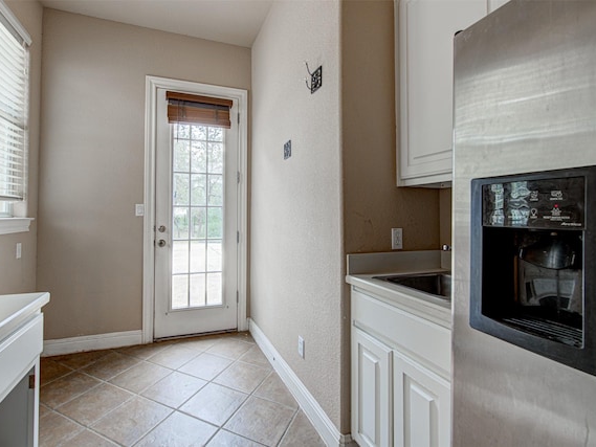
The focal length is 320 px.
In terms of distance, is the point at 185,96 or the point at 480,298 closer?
the point at 480,298

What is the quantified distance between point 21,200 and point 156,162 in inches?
42.0

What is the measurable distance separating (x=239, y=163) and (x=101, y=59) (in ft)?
5.01

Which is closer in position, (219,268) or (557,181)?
(557,181)

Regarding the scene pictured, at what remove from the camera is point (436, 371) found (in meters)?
1.08

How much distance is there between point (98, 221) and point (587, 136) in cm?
322

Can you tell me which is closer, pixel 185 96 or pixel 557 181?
pixel 557 181

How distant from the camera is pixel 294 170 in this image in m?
2.19

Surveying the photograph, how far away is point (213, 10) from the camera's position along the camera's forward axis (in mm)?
2728

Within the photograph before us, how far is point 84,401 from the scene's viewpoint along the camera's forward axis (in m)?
2.03

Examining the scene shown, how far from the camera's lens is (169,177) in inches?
119

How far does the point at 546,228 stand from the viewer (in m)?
0.64

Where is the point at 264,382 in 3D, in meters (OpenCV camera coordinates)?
(-0.25, 1.16, 2.31)

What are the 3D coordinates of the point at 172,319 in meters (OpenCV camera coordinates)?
(-1.23, 0.94, 3.07)

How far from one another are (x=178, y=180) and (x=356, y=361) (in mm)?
2363

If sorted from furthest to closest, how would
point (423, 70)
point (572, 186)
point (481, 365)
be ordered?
point (423, 70)
point (481, 365)
point (572, 186)

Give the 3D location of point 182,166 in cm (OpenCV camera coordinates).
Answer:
(-113, -55, 308)

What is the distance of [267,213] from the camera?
9.12 feet

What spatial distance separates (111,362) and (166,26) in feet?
9.97

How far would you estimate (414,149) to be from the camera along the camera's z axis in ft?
5.20

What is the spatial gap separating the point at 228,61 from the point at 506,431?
138 inches

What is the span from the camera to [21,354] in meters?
0.98

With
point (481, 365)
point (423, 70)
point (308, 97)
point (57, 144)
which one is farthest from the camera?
point (57, 144)
